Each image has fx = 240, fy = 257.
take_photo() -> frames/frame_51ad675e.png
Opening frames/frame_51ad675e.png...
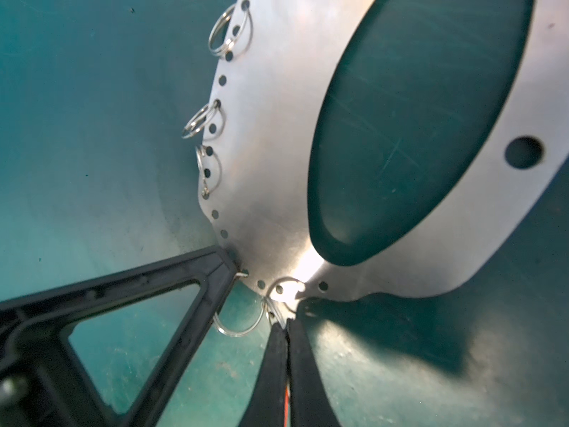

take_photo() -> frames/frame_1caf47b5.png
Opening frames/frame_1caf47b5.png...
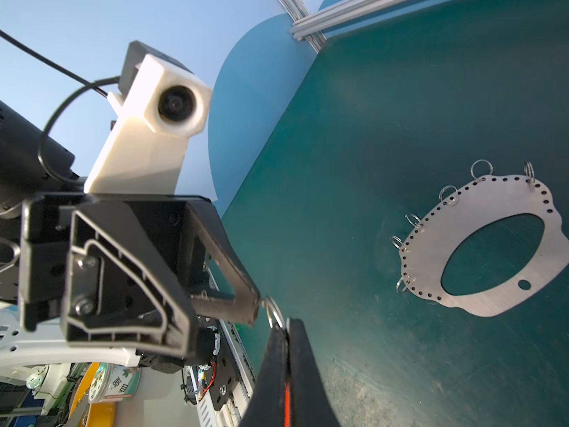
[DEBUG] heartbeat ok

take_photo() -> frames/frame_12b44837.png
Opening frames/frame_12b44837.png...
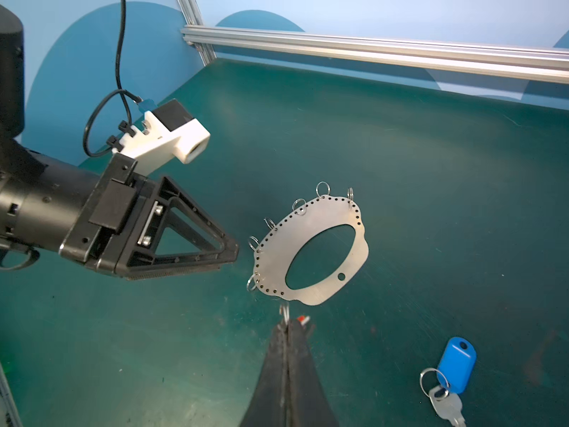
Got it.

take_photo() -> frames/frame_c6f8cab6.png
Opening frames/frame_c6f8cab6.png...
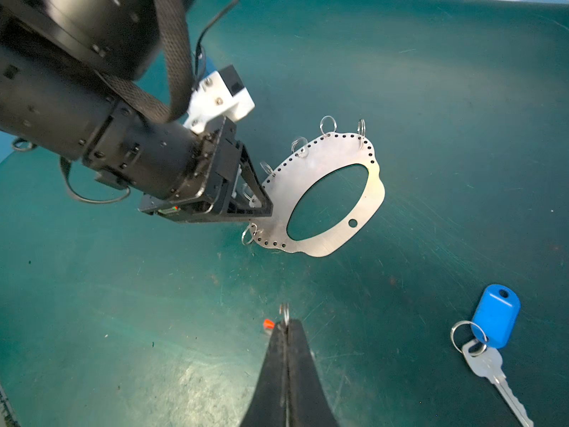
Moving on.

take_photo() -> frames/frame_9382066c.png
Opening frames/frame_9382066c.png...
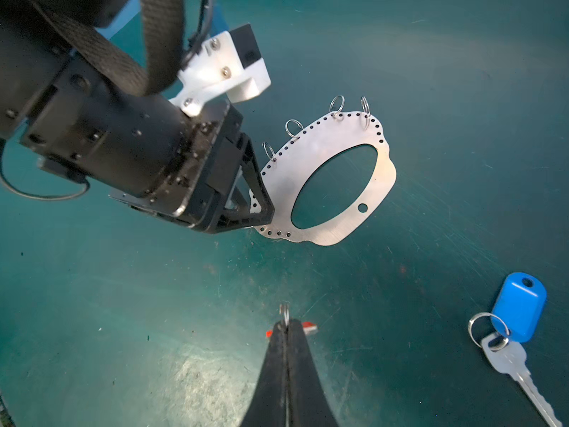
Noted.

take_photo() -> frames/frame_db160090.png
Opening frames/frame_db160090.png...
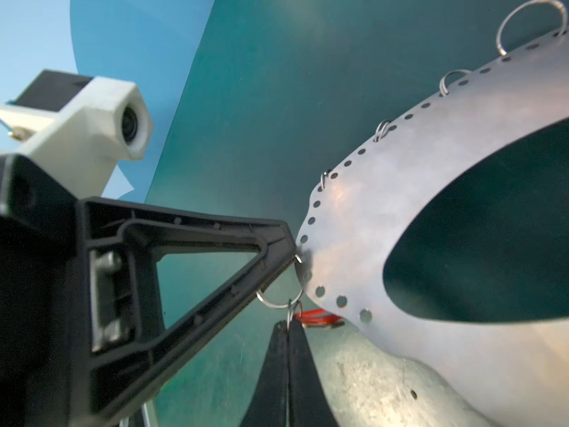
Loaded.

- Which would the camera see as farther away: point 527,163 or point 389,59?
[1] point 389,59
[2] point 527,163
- 1
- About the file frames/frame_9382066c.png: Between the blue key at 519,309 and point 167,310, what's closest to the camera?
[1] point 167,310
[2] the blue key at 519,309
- 2
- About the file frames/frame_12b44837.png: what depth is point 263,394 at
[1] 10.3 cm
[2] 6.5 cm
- 2
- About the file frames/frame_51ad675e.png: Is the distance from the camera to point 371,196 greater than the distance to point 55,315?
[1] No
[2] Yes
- 2
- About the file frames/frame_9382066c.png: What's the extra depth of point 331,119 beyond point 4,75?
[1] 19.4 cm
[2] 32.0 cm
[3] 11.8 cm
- 1
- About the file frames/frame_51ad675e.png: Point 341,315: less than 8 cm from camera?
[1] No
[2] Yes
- 1
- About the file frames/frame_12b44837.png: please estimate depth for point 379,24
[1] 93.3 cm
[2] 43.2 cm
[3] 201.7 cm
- 2
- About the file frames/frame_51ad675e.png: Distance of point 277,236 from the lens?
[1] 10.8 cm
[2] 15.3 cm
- 1
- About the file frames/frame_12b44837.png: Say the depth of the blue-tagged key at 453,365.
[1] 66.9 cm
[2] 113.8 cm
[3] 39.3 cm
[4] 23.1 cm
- 4
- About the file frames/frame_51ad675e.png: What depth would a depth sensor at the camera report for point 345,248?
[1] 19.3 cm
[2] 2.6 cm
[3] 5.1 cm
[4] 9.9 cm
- 4
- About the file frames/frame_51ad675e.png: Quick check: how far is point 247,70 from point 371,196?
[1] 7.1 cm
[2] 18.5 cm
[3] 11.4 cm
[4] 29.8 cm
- 1
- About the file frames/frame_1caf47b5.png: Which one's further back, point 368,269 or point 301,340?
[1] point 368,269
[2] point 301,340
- 1
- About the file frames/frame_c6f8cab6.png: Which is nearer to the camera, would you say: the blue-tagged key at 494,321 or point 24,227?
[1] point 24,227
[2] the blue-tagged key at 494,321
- 2
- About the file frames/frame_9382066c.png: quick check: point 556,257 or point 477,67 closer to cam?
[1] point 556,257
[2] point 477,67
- 1
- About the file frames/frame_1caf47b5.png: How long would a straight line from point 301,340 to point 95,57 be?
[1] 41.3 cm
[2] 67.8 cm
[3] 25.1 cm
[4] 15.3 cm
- 2
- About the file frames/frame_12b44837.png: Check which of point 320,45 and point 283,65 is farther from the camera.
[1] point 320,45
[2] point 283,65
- 2
